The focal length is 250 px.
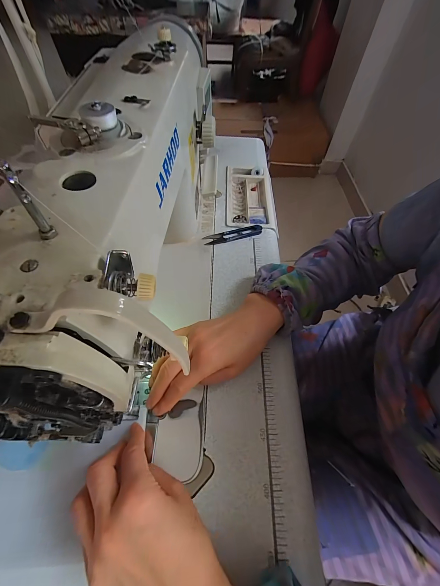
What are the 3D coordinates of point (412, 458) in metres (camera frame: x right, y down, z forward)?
(0.191, 0.165, 0.251)

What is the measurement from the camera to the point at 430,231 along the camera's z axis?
0.28m

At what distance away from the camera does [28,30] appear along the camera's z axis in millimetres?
427

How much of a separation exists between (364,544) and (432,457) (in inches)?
9.43

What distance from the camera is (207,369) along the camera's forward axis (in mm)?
270

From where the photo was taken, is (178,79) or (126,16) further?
(126,16)

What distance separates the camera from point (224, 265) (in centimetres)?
41.7

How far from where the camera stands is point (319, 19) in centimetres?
163.0

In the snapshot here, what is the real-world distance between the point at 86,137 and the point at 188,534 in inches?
11.97

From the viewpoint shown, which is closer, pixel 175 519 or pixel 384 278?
pixel 175 519

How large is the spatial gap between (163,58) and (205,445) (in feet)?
1.40

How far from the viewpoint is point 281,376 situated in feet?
1.06

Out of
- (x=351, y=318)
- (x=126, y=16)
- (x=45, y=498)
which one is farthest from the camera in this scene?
(x=126, y=16)

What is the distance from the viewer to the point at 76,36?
1177mm

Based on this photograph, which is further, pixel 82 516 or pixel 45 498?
pixel 45 498

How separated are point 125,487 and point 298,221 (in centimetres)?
210.8

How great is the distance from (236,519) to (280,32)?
245.4 centimetres

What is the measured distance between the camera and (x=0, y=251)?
13.5 centimetres

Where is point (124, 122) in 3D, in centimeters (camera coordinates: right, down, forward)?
(-7.5, -13.4, 20.1)

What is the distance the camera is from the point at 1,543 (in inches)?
8.75

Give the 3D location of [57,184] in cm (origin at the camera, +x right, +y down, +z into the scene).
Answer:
(-10.4, -7.0, 16.4)

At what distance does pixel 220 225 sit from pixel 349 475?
18.36 inches

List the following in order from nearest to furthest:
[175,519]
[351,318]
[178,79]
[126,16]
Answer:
[175,519] < [178,79] < [351,318] < [126,16]
